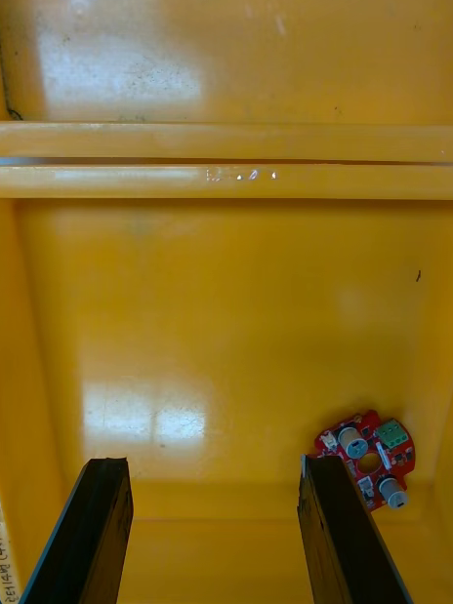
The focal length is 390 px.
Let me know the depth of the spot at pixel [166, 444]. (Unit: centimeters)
It's roughly 30.2 cm from the lens.
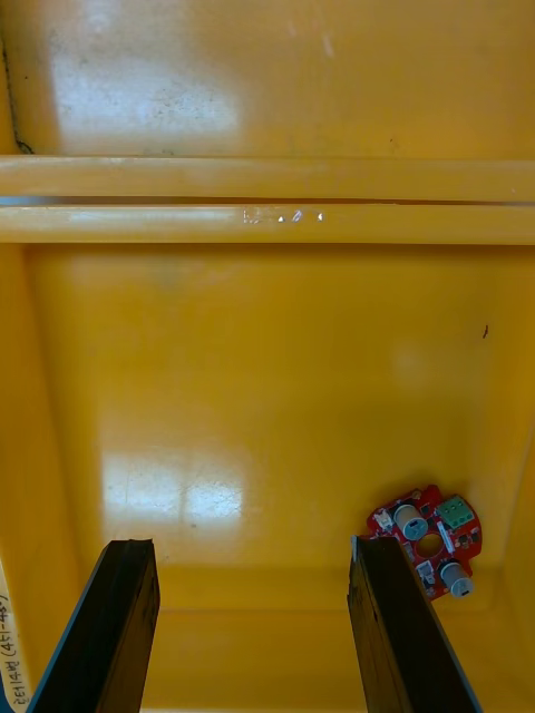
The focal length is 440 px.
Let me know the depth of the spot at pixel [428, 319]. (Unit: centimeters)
It's roughly 25.1 cm from the lens.
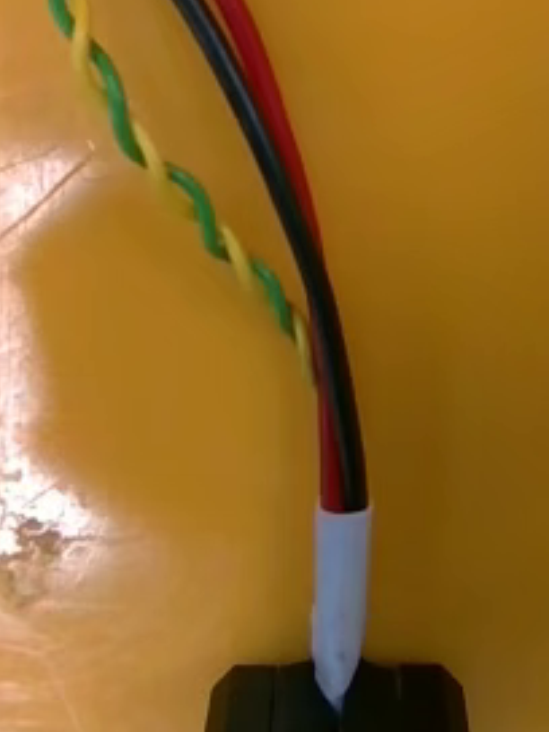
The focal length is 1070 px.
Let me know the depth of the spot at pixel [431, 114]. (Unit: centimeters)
It's roughly 7.6 cm from the lens.
